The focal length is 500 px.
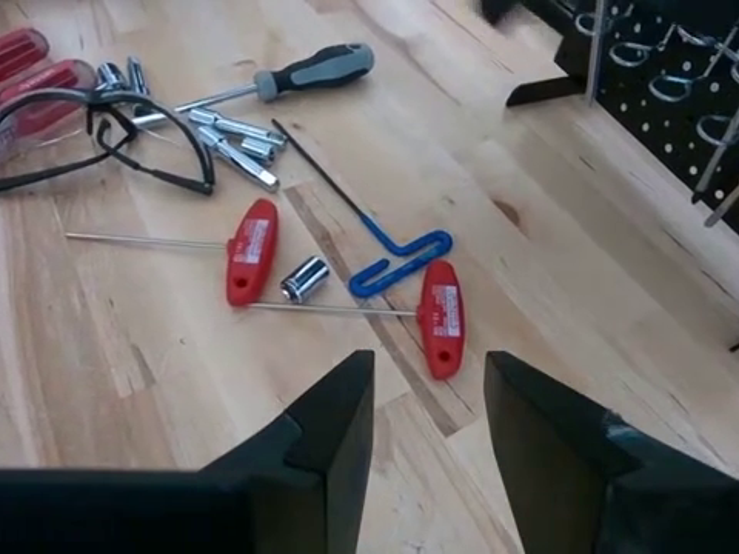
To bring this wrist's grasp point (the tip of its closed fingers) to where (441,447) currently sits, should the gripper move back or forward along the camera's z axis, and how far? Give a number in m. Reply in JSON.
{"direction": "forward", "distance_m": 0.142}

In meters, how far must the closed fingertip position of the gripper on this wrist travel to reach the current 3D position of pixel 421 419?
0.160

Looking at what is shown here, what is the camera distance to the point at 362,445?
0.084 m

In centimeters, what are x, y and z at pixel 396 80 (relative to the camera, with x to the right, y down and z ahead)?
(2.4, -17.1, 43.4)

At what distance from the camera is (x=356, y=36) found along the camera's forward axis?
47.2 cm

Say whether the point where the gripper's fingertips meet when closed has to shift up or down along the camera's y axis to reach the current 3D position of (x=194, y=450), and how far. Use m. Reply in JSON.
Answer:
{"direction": "down", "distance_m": 0.064}

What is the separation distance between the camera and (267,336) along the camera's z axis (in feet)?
0.913

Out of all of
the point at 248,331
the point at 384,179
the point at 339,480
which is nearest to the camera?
the point at 339,480

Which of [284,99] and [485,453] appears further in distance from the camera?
[284,99]

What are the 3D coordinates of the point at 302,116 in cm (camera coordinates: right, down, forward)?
(-5.3, -12.6, 39.3)

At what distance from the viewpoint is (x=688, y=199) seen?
0.383m

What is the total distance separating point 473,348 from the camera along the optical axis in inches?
11.27

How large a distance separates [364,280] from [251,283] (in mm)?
67

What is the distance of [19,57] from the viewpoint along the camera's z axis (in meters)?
0.382

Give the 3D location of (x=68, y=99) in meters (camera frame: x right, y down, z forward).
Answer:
(-0.191, -0.113, 0.319)

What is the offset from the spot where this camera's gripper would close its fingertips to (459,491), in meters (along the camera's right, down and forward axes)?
(0.030, 0.085, 0.130)

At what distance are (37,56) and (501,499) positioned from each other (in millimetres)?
455

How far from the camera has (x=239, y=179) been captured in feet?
1.140

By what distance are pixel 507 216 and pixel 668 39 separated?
0.152 meters

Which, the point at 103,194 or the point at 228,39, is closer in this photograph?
the point at 103,194

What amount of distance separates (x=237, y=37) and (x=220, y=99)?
0.312 ft

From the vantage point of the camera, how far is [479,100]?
1.413 ft

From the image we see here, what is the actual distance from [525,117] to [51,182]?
1.187 ft

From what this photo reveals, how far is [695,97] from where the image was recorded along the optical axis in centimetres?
31.7

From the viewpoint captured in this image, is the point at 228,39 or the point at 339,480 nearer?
the point at 339,480

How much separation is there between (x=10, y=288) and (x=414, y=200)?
0.250 metres

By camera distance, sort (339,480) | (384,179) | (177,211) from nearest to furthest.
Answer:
(339,480) → (177,211) → (384,179)
